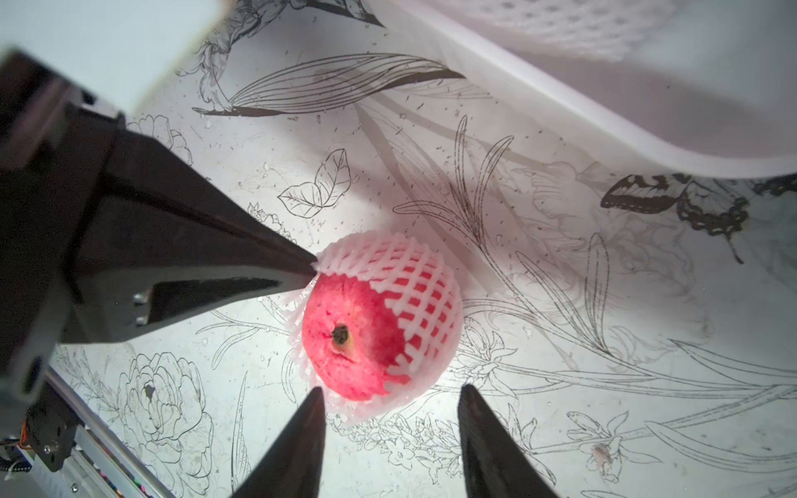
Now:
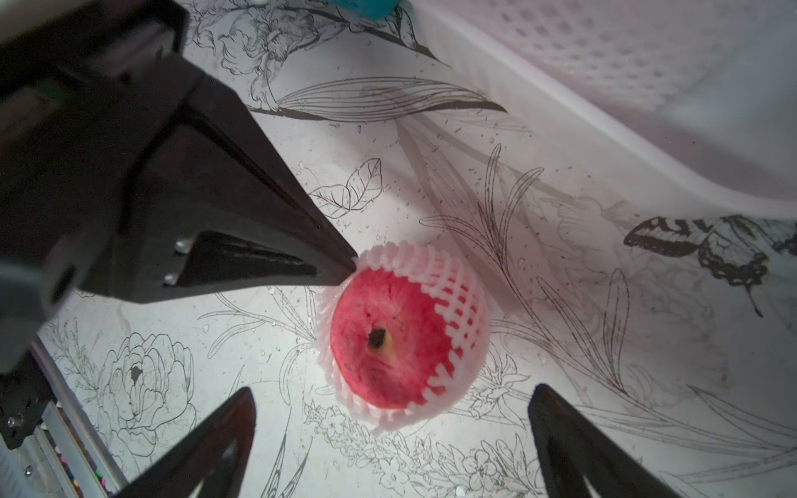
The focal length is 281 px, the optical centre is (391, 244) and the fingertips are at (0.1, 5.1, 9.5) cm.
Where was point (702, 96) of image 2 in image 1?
[676, 33]
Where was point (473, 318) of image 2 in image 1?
[434, 305]
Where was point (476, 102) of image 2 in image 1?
[436, 71]
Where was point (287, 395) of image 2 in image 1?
[292, 394]
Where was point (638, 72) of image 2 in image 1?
[599, 22]
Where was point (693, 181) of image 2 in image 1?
[658, 148]
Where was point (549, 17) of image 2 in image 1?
out of view
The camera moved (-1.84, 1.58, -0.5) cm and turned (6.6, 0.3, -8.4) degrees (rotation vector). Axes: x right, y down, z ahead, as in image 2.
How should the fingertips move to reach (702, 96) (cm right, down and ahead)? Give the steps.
In image 1: (676, 33)
Lens distortion: small
Corrected for the turn = (676, 33) rotated by (-6.6, -0.3, 8.4) degrees = (678, 120)
Parallax in x = 678 − 702 = -24 px
Pixels from centre = 678 − 391 = 287 px
Depth = (focal length × move right − pixels from centre × move ahead) / parallax = (281 × (-1.84) − 287 × (-0.5)) / (-24) = (-517.04 − (-143.5)) / (-24) = -373.54 / (-24) = 15.6 cm
Right of the camera ≈ 17.4 cm
Down from the camera ≈ -7.6 cm
Offset = (right, down, depth) − fingertips = (17.4, -7.6, 15.6) − (0.1, 5.1, 9.5) = (17.3, -12.7, 6.1) cm
If I closed now, would that point be between the fingertips? no
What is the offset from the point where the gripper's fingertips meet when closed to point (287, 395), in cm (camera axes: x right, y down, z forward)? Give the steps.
In image 1: (292, 394)
Lens distortion: small
Corrected for the turn = (292, 394) rotated by (-6.6, -0.3, 8.4) degrees = (259, 421)
Parallax in x = 259 − 287 = -28 px
Pixels from centre = 259 − 391 = -132 px
Depth = (focal length × move right − pixels from centre × move ahead) / parallax = (281 × (-1.84) − (-132) × (-0.5)) / (-28) = (-517.04 − 66) / (-28) = -583.04 / (-28) = 20.8 cm
Right of the camera ≈ -7.7 cm
Down from the camera ≈ 10.5 cm
Offset = (right, down, depth) − fingertips = (-7.7, 10.5, 20.8) − (0.1, 5.1, 9.5) = (-7.8, 5.4, 11.3) cm
If I closed now, would that point be between the fingertips? no
